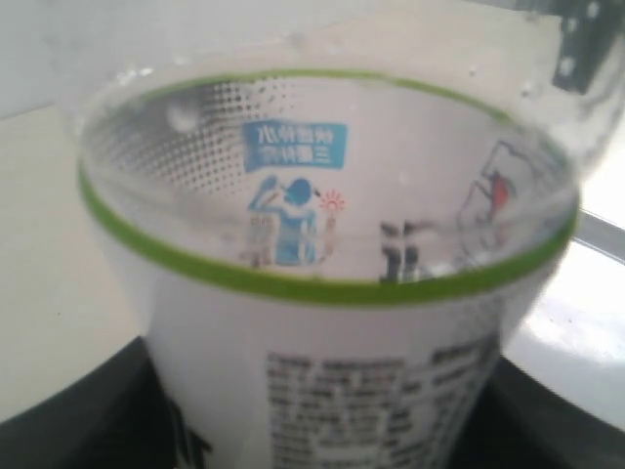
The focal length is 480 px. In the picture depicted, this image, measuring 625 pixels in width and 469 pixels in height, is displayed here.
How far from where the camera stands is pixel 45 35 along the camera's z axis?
0.372m

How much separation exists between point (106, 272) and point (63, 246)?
0.035m

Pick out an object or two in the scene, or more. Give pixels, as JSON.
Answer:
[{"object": "clear bottle", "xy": [331, 323]}]

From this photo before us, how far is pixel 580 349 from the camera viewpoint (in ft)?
0.766

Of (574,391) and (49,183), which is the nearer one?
(574,391)

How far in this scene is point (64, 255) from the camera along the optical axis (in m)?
0.267

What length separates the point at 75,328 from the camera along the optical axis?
0.748 ft

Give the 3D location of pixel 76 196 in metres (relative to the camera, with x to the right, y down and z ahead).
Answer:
(-0.150, -0.010, 0.311)

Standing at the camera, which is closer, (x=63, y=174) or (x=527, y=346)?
(x=527, y=346)

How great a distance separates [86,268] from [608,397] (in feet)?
0.856

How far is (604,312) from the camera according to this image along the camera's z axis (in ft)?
0.835

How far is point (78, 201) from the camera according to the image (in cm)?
30.7

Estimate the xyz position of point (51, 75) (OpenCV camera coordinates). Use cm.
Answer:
(-21.0, -11.1, 39.4)

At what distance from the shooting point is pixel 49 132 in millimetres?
375

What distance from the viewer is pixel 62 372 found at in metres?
0.209

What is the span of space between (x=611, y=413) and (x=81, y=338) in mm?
236

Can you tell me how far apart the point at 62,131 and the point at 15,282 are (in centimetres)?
16.8

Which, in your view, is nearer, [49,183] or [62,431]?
[62,431]
